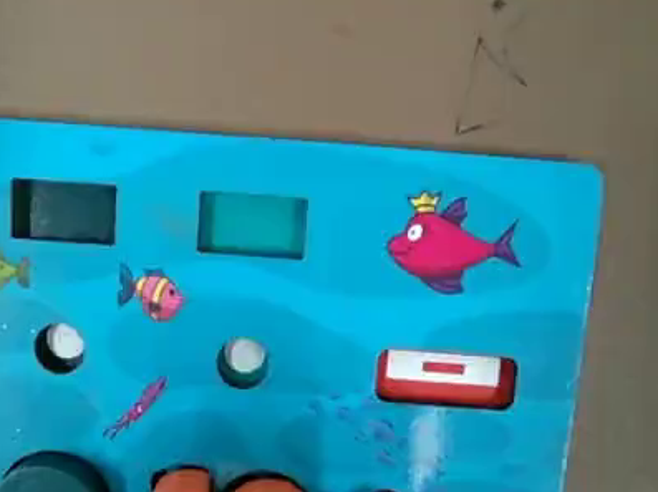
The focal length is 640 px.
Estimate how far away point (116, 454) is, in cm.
16.2
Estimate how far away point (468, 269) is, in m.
0.154
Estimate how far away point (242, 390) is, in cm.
15.9
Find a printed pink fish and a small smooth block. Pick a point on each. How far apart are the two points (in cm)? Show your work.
Printed pink fish: pixel (159, 294), depth: about 15.6 cm
Small smooth block: pixel (413, 376), depth: about 15.7 cm
Offset across the image: about 6.5 cm
Depth offset = 15.7 - 15.6 = 0.1 cm
Distance = sqrt(offset across the image^2 + depth offset^2) = sqrt(6.5^2 + 0.1^2) = 6.5 cm
